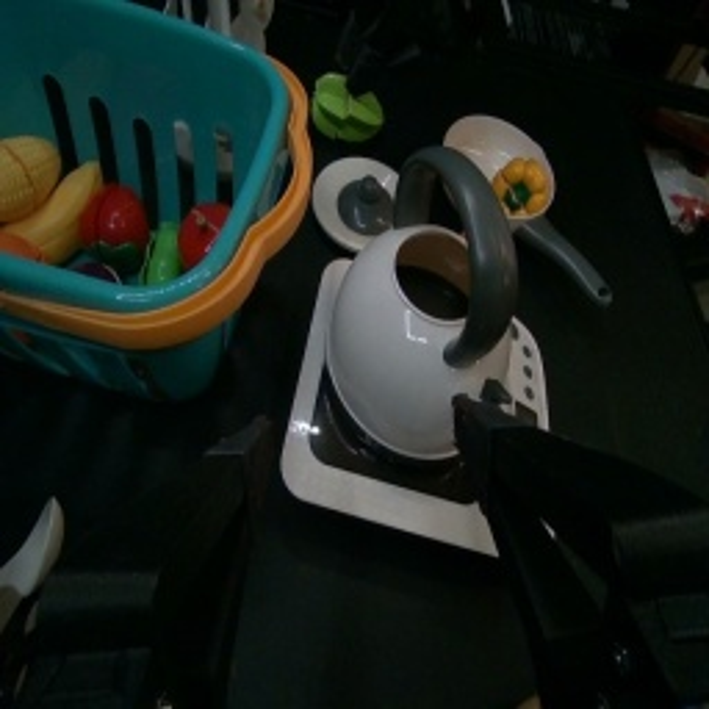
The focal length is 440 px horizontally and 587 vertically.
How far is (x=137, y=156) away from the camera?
0.328 meters

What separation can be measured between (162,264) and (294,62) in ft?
1.007

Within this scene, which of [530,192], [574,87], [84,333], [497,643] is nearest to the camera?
[84,333]

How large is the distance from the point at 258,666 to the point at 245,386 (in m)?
0.143

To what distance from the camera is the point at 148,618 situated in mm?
68

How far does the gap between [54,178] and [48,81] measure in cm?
5.0

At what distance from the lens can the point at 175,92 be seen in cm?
30.2

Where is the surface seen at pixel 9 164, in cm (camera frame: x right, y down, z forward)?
(-23.8, -10.0, 29.5)

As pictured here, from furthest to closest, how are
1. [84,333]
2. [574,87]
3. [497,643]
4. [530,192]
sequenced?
1. [574,87]
2. [530,192]
3. [497,643]
4. [84,333]

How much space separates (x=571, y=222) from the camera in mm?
462

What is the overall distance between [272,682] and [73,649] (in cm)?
20.8

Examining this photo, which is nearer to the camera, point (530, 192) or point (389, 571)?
point (389, 571)

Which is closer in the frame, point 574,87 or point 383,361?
point 383,361

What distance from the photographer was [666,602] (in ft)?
0.235

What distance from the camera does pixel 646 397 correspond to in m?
0.375

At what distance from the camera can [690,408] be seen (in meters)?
0.377

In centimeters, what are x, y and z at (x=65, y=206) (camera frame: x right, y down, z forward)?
(-21.2, -8.3, 31.3)

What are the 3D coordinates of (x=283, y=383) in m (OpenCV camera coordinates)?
(-0.055, 0.015, 0.332)

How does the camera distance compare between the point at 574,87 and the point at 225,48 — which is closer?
the point at 225,48

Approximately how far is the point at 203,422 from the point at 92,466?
0.238ft

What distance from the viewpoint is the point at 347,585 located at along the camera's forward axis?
27.6cm

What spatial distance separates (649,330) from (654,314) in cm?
2.0

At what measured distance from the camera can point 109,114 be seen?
1.034ft
